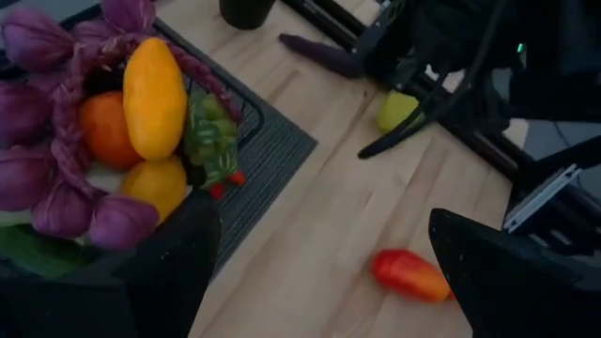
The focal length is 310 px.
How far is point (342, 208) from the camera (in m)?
0.469
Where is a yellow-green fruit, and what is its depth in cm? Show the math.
Position in the image: (399, 104)
Opposite edges: (379, 127), (407, 95)
Size in the image = √((407 - 379)² + (127 - 95)²) = 43 px
Physical size ≈ 6.9 cm
Distance = focal length · physical size / size in the image = 310 · 6.9 / 43 = 49.7 cm
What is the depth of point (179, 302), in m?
0.077
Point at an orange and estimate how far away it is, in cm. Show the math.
Position in the image: (103, 123)
Opposite edges: (96, 95), (119, 168)
Size in the image = √((119 - 96)² + (168 - 95)²) = 77 px
Physical size ≈ 7.1 cm
Distance = focal length · physical size / size in the image = 310 · 7.1 / 77 = 28.6 cm
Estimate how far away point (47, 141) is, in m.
0.246
